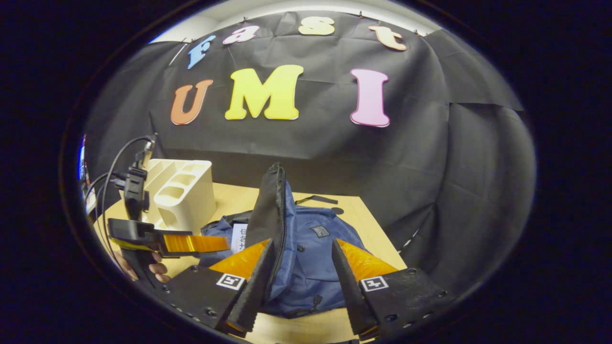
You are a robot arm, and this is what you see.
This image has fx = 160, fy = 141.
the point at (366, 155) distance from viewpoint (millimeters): 591
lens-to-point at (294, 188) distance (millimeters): 691
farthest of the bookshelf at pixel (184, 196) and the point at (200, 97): point at (200, 97)
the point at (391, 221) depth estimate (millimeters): 631
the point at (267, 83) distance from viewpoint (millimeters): 539
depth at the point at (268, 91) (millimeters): 549
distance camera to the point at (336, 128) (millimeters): 562
